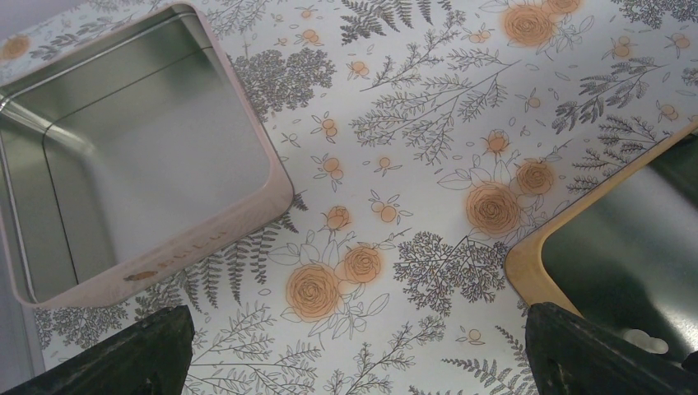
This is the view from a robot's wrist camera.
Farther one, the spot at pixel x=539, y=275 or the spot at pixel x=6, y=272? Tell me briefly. The more distant is the spot at pixel x=6, y=272.
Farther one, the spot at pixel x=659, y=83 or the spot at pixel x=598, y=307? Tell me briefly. The more distant is the spot at pixel x=659, y=83.
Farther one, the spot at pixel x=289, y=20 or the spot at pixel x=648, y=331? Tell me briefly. The more distant is the spot at pixel x=289, y=20.
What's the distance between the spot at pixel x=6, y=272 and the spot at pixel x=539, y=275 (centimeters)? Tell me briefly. Approximately 42.8 centimetres.
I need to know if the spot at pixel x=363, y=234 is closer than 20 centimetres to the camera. no
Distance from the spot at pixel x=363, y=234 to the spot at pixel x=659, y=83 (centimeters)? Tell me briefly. It comes to 26.6 centimetres.
